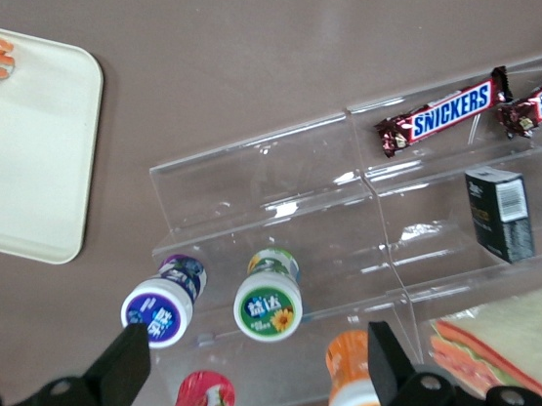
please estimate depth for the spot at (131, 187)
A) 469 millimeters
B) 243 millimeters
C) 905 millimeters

A

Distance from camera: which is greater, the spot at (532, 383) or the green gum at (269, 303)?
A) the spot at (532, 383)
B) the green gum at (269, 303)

B

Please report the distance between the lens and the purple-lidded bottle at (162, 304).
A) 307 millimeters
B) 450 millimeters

A

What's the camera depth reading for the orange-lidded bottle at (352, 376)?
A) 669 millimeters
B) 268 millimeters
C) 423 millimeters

B

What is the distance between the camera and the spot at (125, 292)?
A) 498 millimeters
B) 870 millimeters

A

